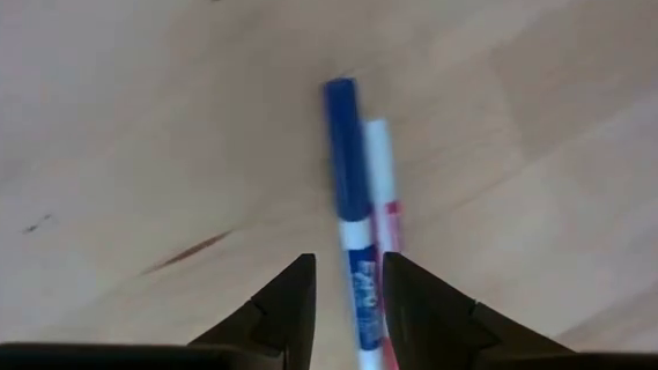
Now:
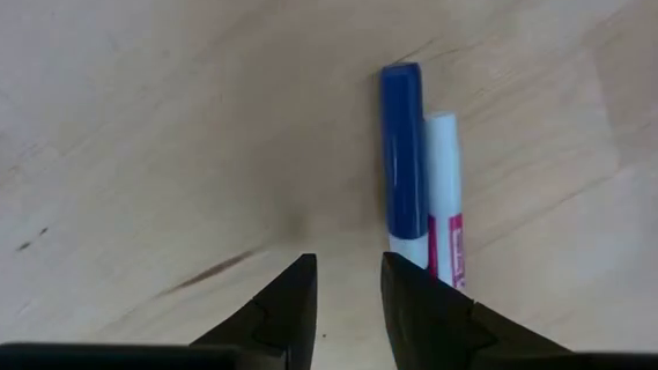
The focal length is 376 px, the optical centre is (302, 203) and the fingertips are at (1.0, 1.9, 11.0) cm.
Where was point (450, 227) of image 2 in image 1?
[388, 211]
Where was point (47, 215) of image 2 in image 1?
[49, 203]
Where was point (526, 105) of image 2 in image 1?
[445, 109]
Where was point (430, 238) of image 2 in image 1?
[372, 221]
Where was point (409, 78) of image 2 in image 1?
[350, 91]
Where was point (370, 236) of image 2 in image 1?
[320, 220]
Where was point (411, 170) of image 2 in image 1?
[353, 166]
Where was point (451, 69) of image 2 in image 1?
[383, 81]
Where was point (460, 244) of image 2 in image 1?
[398, 226]
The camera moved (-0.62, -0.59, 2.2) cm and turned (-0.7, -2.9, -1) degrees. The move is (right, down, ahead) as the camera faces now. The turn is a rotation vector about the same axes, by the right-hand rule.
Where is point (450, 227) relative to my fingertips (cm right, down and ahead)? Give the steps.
Match in image 1: (388, 211)
Lens distortion: small
Without the rotation = (388, 211) rotated by (0.7, 2.9, 1) degrees = (408, 208)
Parallax in x = 408 - 450 = -42 px
Pixels from centre = 408 - 302 = 106 px
Depth = (focal length × move right - pixels from centre × move ahead) / parallax = (376 × (-0.62) - 106 × 2.2) / (-42) = (-233.12 - 233.2) / (-42) = -466.32 / (-42) = 11.1 cm
Right of the camera = (x - centre x) × depth / focal length = (450 - 302) × 11.1 / 376 = 4.4 cm
Down from the camera = (y - centre y) × depth / focal length = (227 - 203) × 11.1 / 376 = 0.7 cm
Offset = (right, down, depth) - fingertips = (4.4, 0.7, 11.1) - (1.0, 1.9, 11.0) = (3.4, -1.2, 0.1) cm
Between the fingers? maybe
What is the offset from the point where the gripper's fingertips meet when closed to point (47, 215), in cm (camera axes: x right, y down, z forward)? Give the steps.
Match in image 1: (49, 203)
Lens distortion: small
Without the rotation = (49, 203) rotated by (0.7, 2.9, 1) degrees = (76, 194)
Parallax in x = 76 - 47 = 29 px
Pixels from centre = 76 - 302 = -226 px
Depth = (focal length × move right - pixels from centre × move ahead) / parallax = (376 × (-0.62) - (-226) × 2.2) / 29 = (-233.12 - (-497.2)) / 29 = 264.08 / 29 = 9.1 cm
Right of the camera = (x - centre x) × depth / focal length = (47 - 302) × 9.1 / 376 = -6.2 cm
Down from the camera = (y - centre y) × depth / focal length = (215 - 203) × 9.1 / 376 = 0.3 cm
Offset = (right, down, depth) - fingertips = (-6.2, 0.3, 9.1) - (1.0, 1.9, 11.0) = (-7.2, -1.6, -1.9) cm
Between the fingers? no
